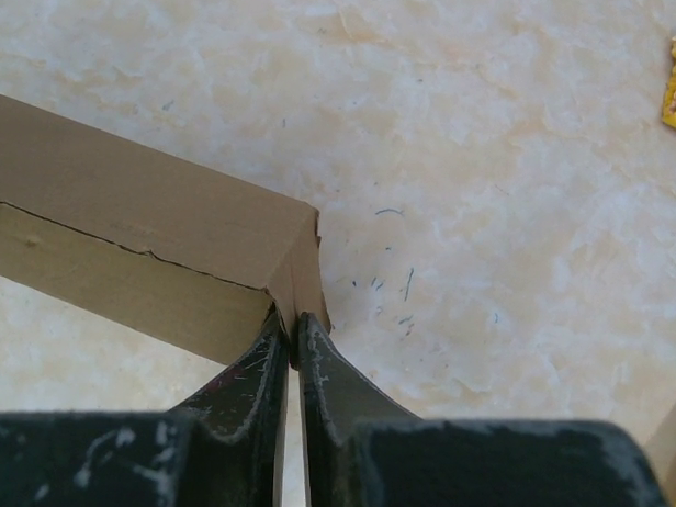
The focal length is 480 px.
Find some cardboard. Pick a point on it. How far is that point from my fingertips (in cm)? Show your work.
Where the fingertips would meet: at (294, 322), depth ≈ 14.9 cm
Cardboard: at (169, 247), depth ≈ 13.4 cm
Ahead = object depth − fingertip depth = 13.4 − 14.9 = -1.5 cm
Right of the fingertips ≈ -3.5 cm
Down from the fingertips ≈ -2.3 cm
Straight-line distance = √(ahead² + right² + down²) = √((-1.5)² + (-3.5)² + (-2.3)²) = 4.4 cm
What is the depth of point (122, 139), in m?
0.16
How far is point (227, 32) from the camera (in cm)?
37.5
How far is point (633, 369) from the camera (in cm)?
33.0
